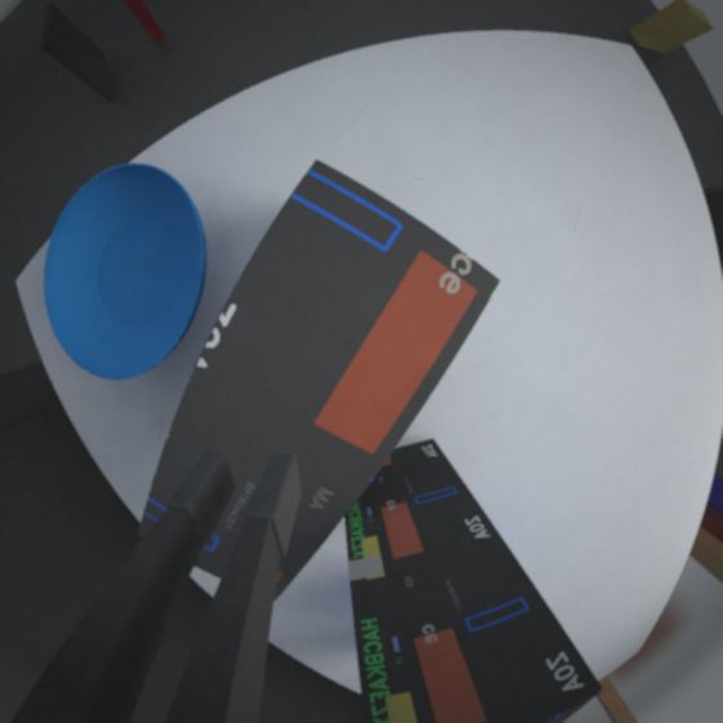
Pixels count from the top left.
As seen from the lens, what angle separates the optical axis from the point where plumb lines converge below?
Roughly 13°
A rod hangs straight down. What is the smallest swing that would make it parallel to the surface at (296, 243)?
Roughly 90°
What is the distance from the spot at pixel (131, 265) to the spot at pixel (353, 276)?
Roughly 16 centimetres
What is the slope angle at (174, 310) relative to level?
Roughly 28°
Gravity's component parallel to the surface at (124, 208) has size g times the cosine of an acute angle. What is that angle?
Roughly 59°
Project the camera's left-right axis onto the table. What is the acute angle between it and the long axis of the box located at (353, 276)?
Roughly 58°
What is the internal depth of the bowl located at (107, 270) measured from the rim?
Roughly 3 centimetres
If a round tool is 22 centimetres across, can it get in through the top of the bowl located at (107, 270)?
No
